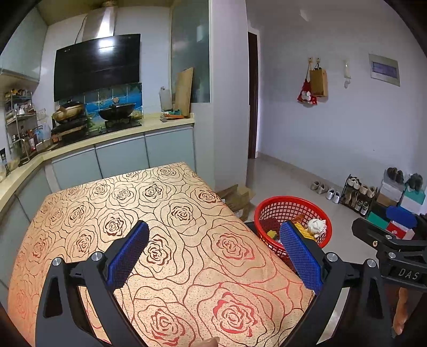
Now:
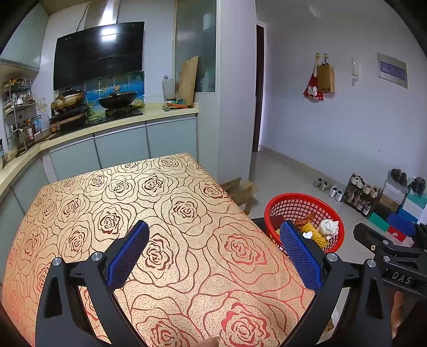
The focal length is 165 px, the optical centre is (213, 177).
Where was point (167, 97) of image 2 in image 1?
[165, 108]
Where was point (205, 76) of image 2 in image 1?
[199, 87]
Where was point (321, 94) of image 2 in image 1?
[315, 99]
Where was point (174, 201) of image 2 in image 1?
[172, 206]
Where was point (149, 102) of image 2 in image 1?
[147, 113]
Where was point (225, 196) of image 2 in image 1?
[218, 201]
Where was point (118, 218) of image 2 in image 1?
[121, 222]
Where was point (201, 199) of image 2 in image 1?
[197, 204]
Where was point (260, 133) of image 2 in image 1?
[257, 140]
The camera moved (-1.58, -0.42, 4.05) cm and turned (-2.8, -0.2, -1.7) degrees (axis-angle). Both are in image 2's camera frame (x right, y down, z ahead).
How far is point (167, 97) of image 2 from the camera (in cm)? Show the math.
In image 1: (165, 108)
Lens distortion: too large to triangulate
Depth: about 140.2 cm
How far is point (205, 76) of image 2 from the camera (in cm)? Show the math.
In image 1: (199, 87)
Lens distortion: too large to triangulate
Depth: about 96.0 cm
